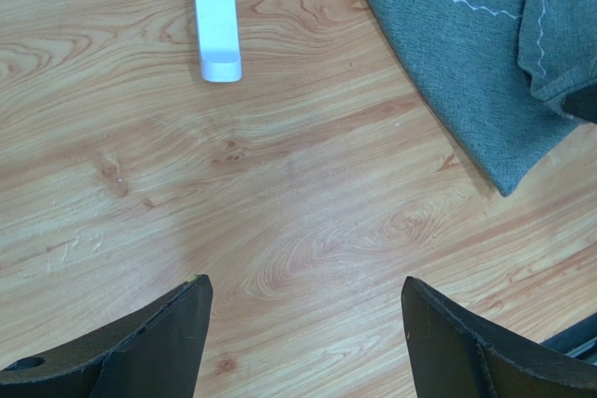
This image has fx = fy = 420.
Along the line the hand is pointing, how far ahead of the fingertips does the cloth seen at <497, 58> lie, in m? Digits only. 0.295
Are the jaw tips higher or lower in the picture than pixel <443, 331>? Higher
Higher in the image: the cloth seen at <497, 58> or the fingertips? The cloth seen at <497, 58>
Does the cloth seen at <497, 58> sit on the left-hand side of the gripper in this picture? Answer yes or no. No
